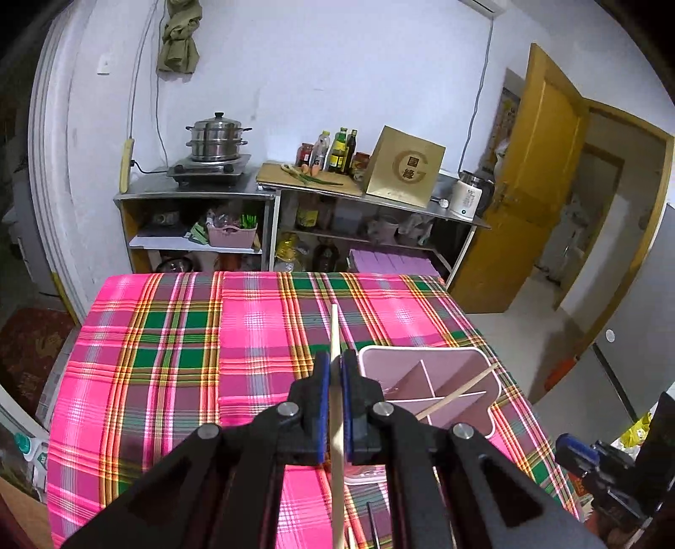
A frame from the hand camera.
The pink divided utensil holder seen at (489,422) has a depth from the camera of 21 cm.
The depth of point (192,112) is 100 cm.
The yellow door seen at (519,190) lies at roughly 116 cm from the camera.
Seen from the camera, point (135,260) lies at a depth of 102 cm.
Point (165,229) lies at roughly 102 cm from the camera.
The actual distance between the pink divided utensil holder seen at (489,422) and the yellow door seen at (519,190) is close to 152 cm.
